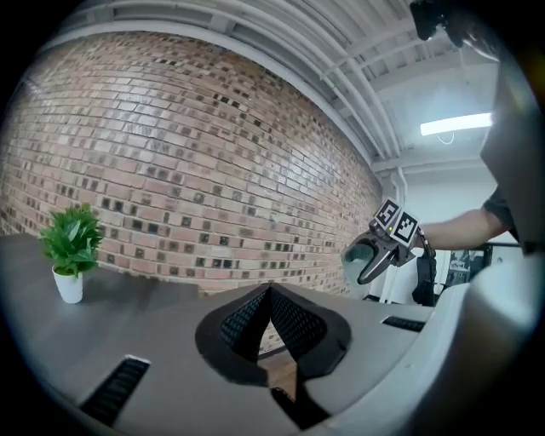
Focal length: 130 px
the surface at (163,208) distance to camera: 46 centimetres
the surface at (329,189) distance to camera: 107 centimetres
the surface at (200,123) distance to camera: 52 centimetres
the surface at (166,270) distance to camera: 47 centimetres
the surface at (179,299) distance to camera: 39 centimetres
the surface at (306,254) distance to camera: 93 centimetres
